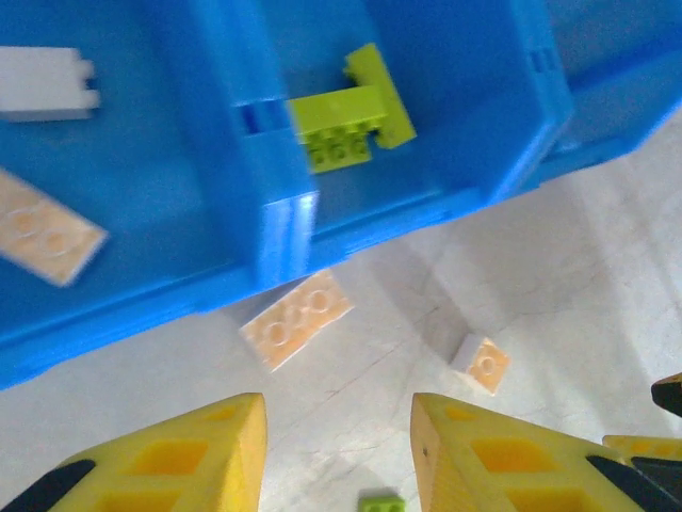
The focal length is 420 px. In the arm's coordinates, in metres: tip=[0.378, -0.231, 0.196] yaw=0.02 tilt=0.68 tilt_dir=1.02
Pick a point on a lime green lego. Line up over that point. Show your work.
Lime green lego: at (368, 69)
Going straight down, the gripper lands at: (220, 345)
Error right in the image: about 0.081 m
Error up in the image: about 0.168 m
Image right, in the arm's axes = (cos(yaw), sin(yaw)) = (cos(0.02), sin(0.02)) = (1.000, 0.020)
Image up, in the arm's axes = (-sin(yaw), cos(yaw)) = (-0.020, 1.000)
Move = error right * image right + error up * image up = 0.081 * (1.000, 0.020) + 0.168 * (-0.020, 1.000) = (0.078, 0.170) m
Goal = tip + move = (0.378, -0.231) + (0.078, 0.170) = (0.456, -0.061) m
Distance to move = sqrt(0.078^2 + 0.170^2) = 0.187 m
Lined up before moving (within 0.02 m)? 0.187 >= 0.02, so no
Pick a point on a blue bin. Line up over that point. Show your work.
Blue bin: at (188, 165)
Going straight down, the gripper lands at: (220, 345)
Error right in the image: about -0.022 m
Error up in the image: about 0.104 m
Image right, in the arm's axes = (cos(yaw), sin(yaw)) = (cos(0.02), sin(0.02)) = (1.000, 0.020)
Image up, in the arm's axes = (-sin(yaw), cos(yaw)) = (-0.020, 1.000)
Move = error right * image right + error up * image up = -0.022 * (1.000, 0.020) + 0.104 * (-0.020, 1.000) = (-0.024, 0.104) m
Goal = tip + move = (0.378, -0.231) + (-0.024, 0.104) = (0.354, -0.127) m
Distance to move = sqrt((-0.024)^2 + 0.104^2) = 0.107 m
Lined up before moving (within 0.02 m)? 0.107 >= 0.02, so no
